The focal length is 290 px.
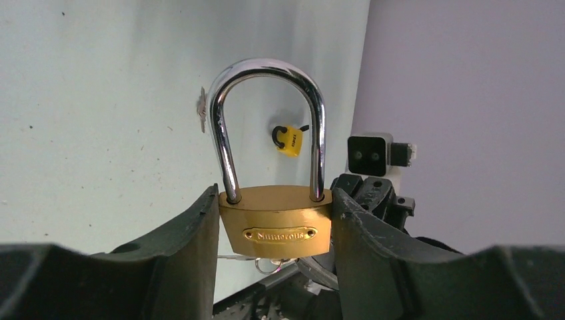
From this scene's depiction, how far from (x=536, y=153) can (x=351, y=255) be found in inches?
28.41

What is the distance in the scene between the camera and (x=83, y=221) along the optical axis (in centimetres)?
25.2

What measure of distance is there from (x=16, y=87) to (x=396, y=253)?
26.7 cm

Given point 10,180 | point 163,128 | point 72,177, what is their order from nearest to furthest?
point 10,180 < point 72,177 < point 163,128

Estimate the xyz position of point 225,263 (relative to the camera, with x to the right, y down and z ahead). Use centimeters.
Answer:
(-8.7, 15.2, 42.2)

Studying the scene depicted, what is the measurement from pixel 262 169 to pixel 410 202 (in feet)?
0.852

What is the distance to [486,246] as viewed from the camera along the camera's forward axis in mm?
646

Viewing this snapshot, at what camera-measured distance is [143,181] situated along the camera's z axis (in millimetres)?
295

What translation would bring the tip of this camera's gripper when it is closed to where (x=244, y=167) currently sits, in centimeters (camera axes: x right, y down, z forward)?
(-5.8, -0.9, 27.8)

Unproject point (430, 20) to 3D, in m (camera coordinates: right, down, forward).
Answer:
(0.375, -0.359, 0.730)

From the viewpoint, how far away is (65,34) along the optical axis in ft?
0.727

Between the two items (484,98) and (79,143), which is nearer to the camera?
(79,143)

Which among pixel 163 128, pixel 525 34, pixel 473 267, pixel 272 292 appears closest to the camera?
pixel 473 267

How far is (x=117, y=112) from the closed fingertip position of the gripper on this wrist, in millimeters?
201

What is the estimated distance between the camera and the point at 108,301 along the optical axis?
0.050 meters

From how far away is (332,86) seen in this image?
2.087 ft

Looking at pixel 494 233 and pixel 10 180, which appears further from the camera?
pixel 494 233

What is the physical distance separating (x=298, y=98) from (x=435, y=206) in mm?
452

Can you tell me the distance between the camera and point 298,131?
19.37 inches

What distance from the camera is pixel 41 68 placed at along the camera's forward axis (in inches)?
8.38

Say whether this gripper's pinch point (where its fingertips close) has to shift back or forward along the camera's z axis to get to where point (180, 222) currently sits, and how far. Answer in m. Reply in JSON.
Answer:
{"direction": "back", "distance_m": 0.050}

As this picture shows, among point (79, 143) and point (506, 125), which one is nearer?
point (79, 143)

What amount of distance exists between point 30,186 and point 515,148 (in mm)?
816

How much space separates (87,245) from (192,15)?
256 millimetres

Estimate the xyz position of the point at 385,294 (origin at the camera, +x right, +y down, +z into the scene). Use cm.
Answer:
(2.5, 3.3, 7.1)

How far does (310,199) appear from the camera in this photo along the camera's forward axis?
0.139 meters

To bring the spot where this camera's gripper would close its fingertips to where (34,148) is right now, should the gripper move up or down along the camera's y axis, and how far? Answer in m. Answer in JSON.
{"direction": "up", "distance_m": 0.028}
